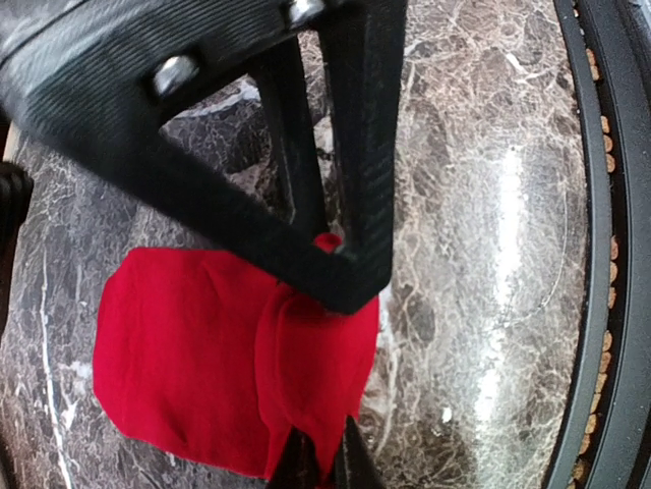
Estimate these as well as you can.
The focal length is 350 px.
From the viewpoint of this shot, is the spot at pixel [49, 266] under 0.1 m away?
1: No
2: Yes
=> 1
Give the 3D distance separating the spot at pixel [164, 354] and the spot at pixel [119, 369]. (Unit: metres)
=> 0.03 m
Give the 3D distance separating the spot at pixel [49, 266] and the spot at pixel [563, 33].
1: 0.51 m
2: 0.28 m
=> 2
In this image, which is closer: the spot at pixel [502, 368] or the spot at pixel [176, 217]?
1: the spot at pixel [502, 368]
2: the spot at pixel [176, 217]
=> 2
